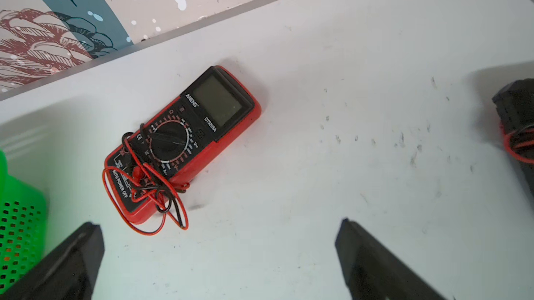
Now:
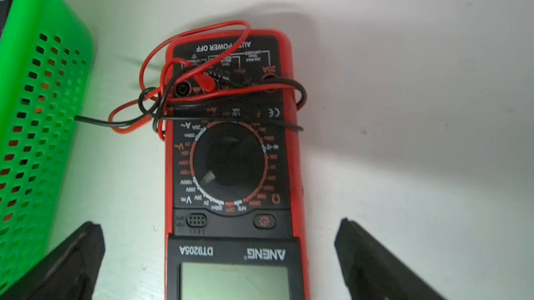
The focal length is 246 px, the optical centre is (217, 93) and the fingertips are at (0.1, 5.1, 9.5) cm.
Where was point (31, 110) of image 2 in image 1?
[3, 250]
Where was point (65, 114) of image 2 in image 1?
[29, 250]
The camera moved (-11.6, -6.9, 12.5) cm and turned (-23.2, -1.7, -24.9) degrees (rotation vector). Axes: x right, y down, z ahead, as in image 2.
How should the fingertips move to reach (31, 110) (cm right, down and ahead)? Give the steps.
Match in image 1: (3, 250)
Lens distortion: small, but non-square pixels can throw off triangulation
Depth by eye ~ 14.2 cm
Right of the camera = (x - centre x) * depth / focal length = (31 - 217) * 14.2 / 246 = -10.7 cm
Down from the camera = (y - centre y) * depth / focal length = (110 - 93) * 14.2 / 246 = 1.0 cm
Offset = (right, down, depth) - fingertips = (-10.7, 1.0, 14.2) - (0.1, 5.1, 9.5) = (-10.8, -4.1, 4.7) cm
Would closing now pinch that exact spot? no
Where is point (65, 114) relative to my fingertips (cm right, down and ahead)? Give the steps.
Match in image 1: (29, 250)
Lens distortion: small, but non-square pixels can throw off triangulation
Depth by eye ~ 17.8 cm
Right of the camera ~ -11.1 cm
Down from the camera ~ 1.4 cm
Offset = (right, down, depth) - fingertips = (-11.1, 1.4, 17.8) - (0.1, 5.1, 9.5) = (-11.2, -3.7, 8.3) cm
Would closing now pinch that exact spot? no
